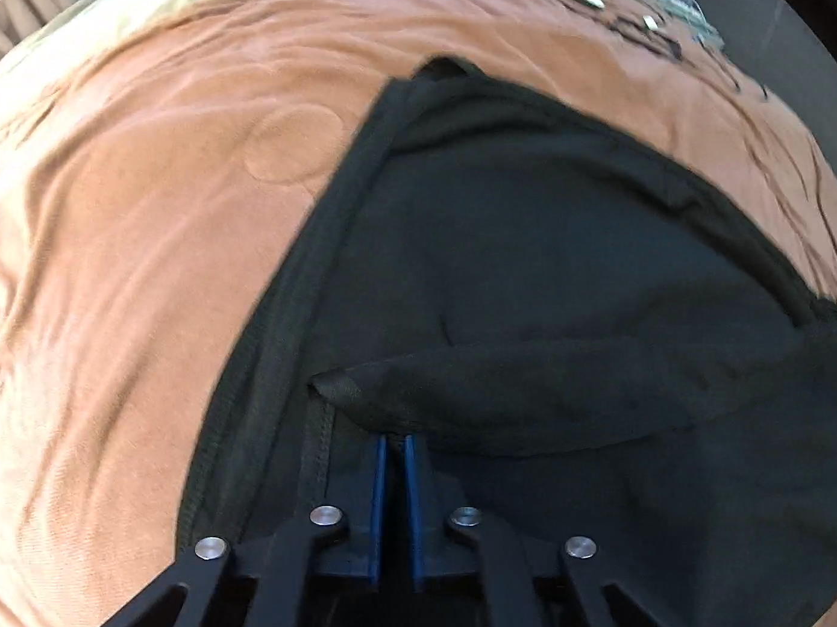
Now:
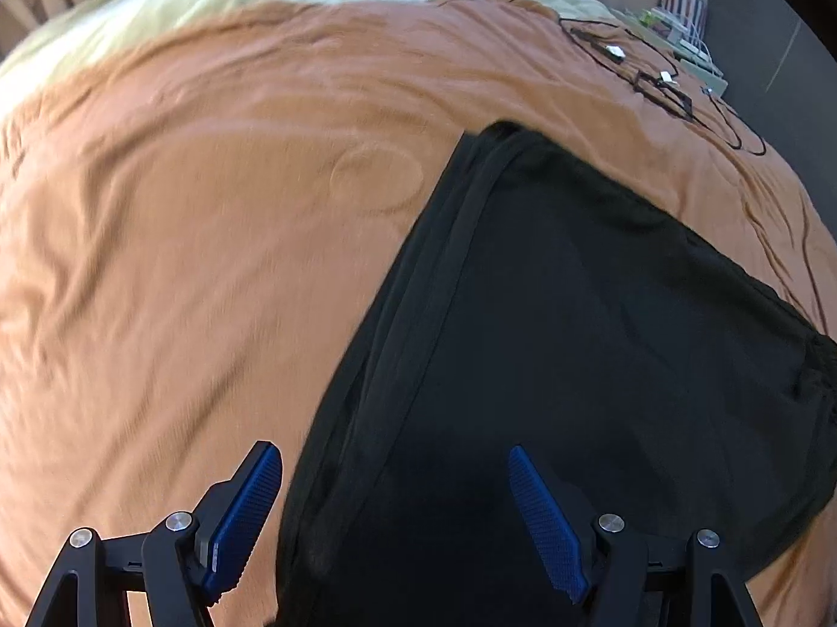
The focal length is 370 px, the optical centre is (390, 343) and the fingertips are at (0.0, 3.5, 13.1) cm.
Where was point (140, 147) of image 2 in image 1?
[78, 150]
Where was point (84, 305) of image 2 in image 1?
[27, 313]
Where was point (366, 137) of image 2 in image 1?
[286, 102]
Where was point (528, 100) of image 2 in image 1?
[471, 38]
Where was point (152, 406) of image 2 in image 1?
[75, 409]
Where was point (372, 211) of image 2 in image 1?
[285, 178]
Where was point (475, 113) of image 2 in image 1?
[406, 58]
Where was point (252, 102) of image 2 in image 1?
[180, 88]
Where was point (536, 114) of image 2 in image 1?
[480, 51]
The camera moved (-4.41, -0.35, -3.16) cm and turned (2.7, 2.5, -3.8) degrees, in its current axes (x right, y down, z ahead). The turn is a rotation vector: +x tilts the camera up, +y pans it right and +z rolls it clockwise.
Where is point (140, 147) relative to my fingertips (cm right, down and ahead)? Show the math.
Same point in image 1: (78, 150)
Lens distortion: too large to triangulate
Estimated depth ≈ 19.6 cm
Right of the camera ≈ -18.3 cm
Down from the camera ≈ -14.4 cm
From the fingertips = (right, down, depth) − fingertips = (-18.3, -14.4, 19.6) − (0.0, 3.5, 13.1) = (-18.3, -17.9, 6.5) cm
Between the fingers? no
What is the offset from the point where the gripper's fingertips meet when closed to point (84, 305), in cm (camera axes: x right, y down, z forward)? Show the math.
Same point in image 1: (27, 313)
Lens distortion: too large to triangulate
Estimated depth ≈ 16.8 cm
Right of the camera ≈ -18.7 cm
Down from the camera ≈ -2.4 cm
From the fingertips = (right, down, depth) − fingertips = (-18.7, -2.4, 16.8) − (0.0, 3.5, 13.1) = (-18.7, -5.9, 3.7) cm
Between the fingers? no
